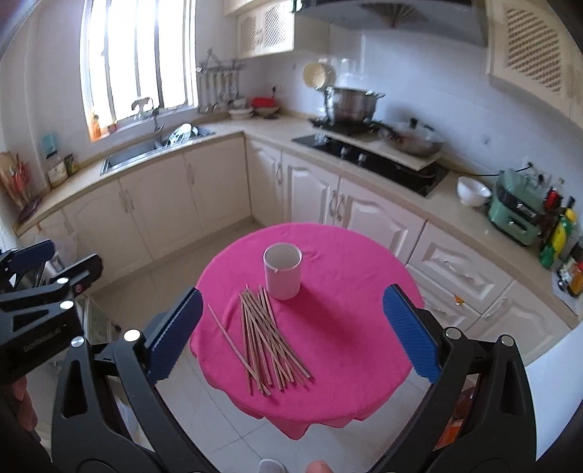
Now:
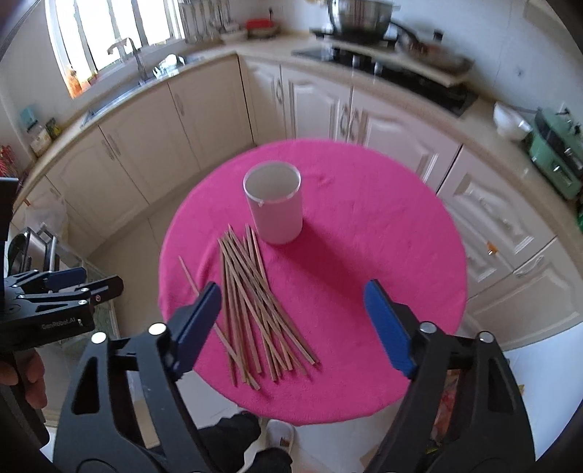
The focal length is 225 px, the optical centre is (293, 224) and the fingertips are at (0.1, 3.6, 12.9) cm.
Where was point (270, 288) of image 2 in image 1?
[277, 328]
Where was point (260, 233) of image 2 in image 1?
[270, 291]
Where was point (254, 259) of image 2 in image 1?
[266, 308]
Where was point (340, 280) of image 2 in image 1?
[327, 324]
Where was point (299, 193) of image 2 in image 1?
[299, 265]
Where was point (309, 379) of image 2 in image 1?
[306, 388]
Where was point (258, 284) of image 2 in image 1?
[269, 325]
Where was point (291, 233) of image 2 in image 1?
[293, 292]
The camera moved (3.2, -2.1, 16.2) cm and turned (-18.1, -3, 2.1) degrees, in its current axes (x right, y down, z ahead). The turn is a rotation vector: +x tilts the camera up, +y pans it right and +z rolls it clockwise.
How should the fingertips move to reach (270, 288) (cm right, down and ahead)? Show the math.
Same point in image 1: (277, 328)
Lens distortion: too large to triangulate
Depth by eye ~ 32.7 cm
Right of the camera ~ -3.5 cm
Down from the camera ~ 9.7 cm
From the fingertips = (right, down, depth) - fingertips = (-3.5, 9.7, 32.7) - (0.1, 3.6, 12.9) = (-3.6, 6.1, 19.8) cm
Would the fingertips close on that exact spot? no
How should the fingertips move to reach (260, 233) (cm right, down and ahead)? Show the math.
Same point in image 1: (270, 291)
Lens distortion: small
Corrected for the turn = (270, 291) rotated by (18.1, 3, -2.1) degrees = (284, 218)
Shift in x = 284 - 260 = 24 px
Pixels from centre = 284 - 293 = -9 px
Depth = (focal length * move right - pixels from centre * move ahead) / shift = (225 * 3.2 - (-9) * 16.2) / 24 = (720 - (-145.8)) / 24 = 865.8 / 24 = 36.1 cm
Right of the camera = (x - centre x) * depth / focal length = (260 - 293) * 36.1 / 225 = -5.3 cm
Down from the camera = (y - centre y) * depth / focal length = (233 - 224) * 36.1 / 225 = 1.4 cm
From the fingertips = (right, down, depth) - fingertips = (-5.3, 1.4, 36.1) - (0.1, 3.6, 12.9) = (-5.4, -2.2, 23.2) cm
Would the fingertips close on that exact spot? no
